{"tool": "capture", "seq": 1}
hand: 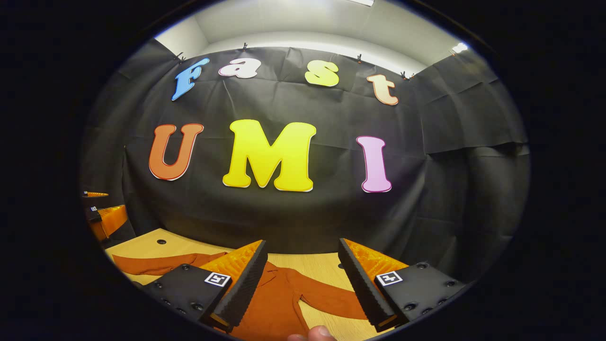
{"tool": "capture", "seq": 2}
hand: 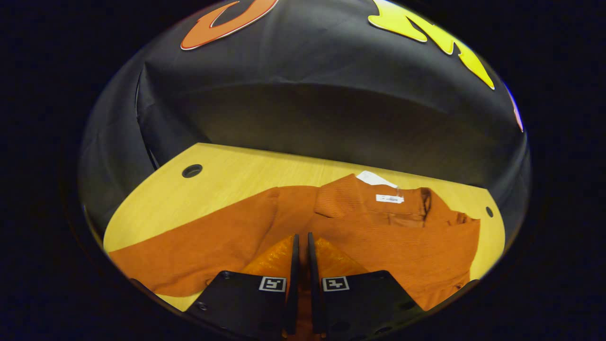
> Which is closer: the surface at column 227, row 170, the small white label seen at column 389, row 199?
The small white label seen at column 389, row 199.
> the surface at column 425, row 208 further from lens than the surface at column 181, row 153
No.
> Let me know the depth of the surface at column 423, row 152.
About 247 millimeters.
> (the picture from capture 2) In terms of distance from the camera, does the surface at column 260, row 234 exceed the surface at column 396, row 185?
No.
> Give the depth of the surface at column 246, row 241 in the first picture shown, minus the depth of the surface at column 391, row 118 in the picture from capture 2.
355 millimeters.
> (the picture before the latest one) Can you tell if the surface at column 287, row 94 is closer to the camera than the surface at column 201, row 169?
No.
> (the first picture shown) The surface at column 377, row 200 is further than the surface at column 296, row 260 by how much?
About 96 millimeters.
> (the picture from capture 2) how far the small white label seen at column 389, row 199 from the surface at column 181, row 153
About 542 millimeters.
